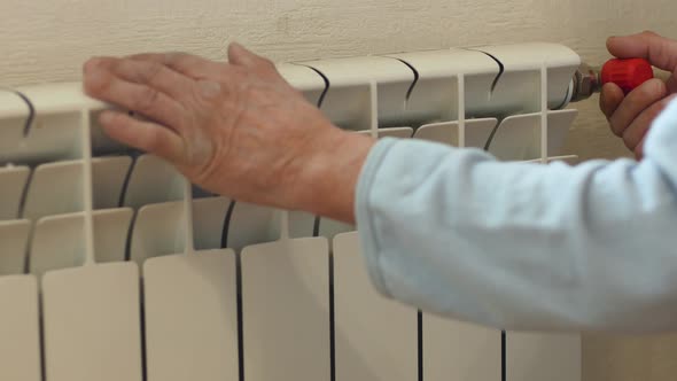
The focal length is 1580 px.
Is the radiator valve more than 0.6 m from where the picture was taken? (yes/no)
Yes
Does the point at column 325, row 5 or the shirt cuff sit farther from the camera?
The point at column 325, row 5 sits farther back.
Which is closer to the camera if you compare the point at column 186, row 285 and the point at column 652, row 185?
The point at column 652, row 185 is closest.
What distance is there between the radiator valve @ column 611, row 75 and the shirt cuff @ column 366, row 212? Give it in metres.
Straight line: 0.40 m.
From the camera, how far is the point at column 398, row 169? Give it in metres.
The depth is 1.13 m.
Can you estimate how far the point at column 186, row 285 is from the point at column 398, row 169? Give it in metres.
approx 0.23 m
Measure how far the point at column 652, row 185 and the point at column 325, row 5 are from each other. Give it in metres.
Roughly 0.45 m in a straight line.
